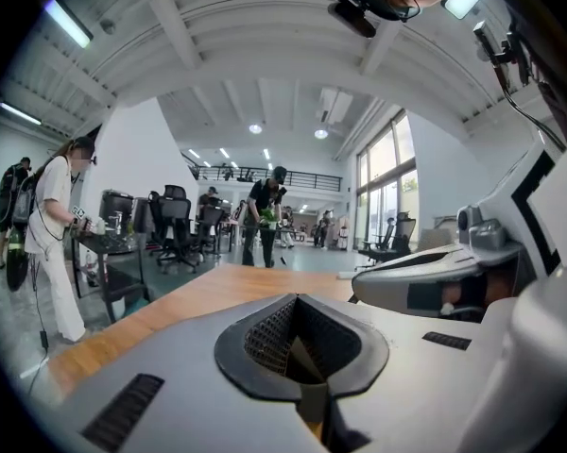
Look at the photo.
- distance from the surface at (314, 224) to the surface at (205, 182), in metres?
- 5.07 meters.
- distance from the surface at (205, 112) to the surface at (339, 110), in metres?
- 5.38 meters.
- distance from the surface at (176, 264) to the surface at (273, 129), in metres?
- 6.37 meters.
